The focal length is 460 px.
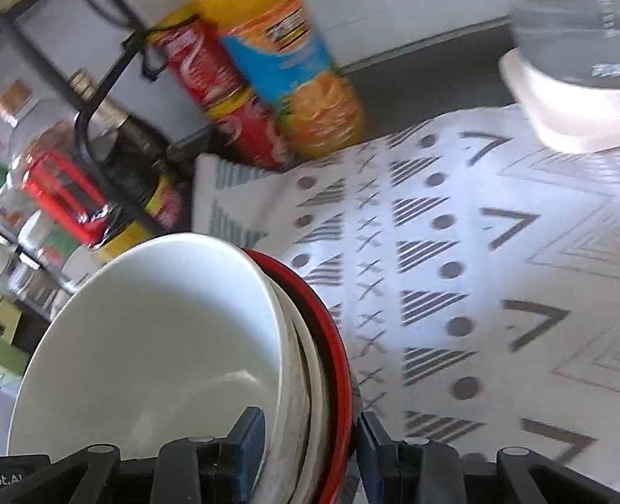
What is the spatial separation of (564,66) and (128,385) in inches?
13.83

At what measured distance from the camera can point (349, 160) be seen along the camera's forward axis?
0.431 m

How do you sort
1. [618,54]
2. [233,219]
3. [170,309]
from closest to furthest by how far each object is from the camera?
[170,309] → [618,54] → [233,219]

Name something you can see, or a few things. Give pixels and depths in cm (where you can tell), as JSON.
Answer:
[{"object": "white bowl", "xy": [149, 359], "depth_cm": 19.8}, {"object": "orange drink bottle", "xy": [272, 44], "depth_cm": 36.0}, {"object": "cola bottle", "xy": [223, 86], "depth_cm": 42.1}, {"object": "glass kettle", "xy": [599, 6]}]

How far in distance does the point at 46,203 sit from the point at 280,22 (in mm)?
243

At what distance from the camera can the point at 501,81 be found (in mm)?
401

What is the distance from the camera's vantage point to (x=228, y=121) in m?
0.440

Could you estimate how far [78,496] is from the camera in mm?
63

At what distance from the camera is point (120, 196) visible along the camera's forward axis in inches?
12.97

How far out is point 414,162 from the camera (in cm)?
38.9

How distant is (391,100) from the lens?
452mm

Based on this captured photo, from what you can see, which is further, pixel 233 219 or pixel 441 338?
pixel 233 219

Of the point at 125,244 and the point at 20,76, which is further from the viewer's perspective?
the point at 20,76

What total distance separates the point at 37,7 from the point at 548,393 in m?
0.561

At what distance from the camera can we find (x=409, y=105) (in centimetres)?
43.6

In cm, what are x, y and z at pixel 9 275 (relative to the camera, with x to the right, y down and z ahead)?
(-35.0, 1.6, 45.5)

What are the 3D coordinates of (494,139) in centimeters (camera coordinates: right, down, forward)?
(15.3, -9.7, 35.7)

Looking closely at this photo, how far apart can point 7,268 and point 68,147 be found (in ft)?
0.703
